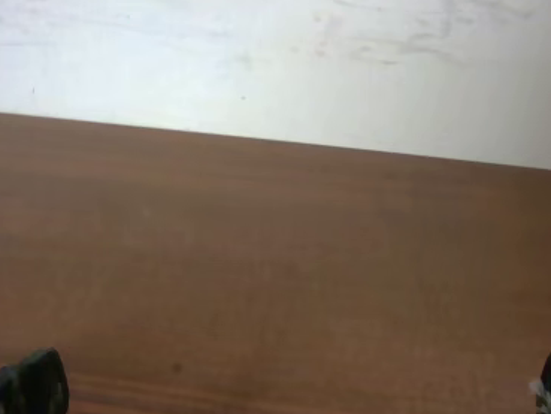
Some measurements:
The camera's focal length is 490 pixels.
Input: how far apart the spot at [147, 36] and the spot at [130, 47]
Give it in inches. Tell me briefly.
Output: Looks like 1.0 in.
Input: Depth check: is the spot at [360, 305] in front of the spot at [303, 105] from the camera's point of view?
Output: Yes.
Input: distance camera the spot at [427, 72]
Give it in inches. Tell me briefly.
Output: Approximately 22.3 in.
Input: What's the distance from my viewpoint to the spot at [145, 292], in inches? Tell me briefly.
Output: Somewhere near 14.5 in.
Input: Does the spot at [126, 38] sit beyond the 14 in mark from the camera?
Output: Yes.
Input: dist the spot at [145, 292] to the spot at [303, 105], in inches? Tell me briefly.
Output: Best guess: 12.9 in.
